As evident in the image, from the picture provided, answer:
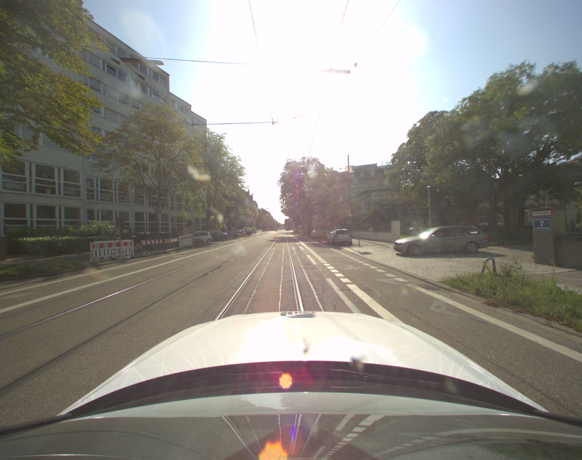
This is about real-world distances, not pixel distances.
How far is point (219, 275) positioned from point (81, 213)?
25362mm

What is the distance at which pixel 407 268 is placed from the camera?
8.24 m

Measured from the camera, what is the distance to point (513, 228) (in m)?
15.1

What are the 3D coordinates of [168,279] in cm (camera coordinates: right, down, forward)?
(-386, 152, 666)

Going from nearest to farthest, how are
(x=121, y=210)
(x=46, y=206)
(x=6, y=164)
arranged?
1. (x=6, y=164)
2. (x=46, y=206)
3. (x=121, y=210)

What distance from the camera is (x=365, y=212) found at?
134 ft

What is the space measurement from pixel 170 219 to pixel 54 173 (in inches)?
510

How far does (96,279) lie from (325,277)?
7324mm

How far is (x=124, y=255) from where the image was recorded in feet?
40.4

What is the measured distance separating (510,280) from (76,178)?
3445 cm

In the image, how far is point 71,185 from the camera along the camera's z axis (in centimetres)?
2330

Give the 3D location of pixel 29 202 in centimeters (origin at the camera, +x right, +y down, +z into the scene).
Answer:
(-2363, -226, 1938)

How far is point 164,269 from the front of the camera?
27.8ft

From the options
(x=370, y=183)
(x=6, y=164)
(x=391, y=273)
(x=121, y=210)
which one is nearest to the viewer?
(x=391, y=273)

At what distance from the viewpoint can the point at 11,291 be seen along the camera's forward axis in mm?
5858

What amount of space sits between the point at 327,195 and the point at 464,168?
41.7 feet

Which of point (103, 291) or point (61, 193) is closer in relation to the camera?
point (103, 291)

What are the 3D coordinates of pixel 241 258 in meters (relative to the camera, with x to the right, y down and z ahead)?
(-2.75, 1.51, 11.19)

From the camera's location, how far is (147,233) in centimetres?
2467

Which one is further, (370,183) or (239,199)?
(370,183)

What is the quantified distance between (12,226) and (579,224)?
35124mm

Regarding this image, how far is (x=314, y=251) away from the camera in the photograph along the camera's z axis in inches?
549
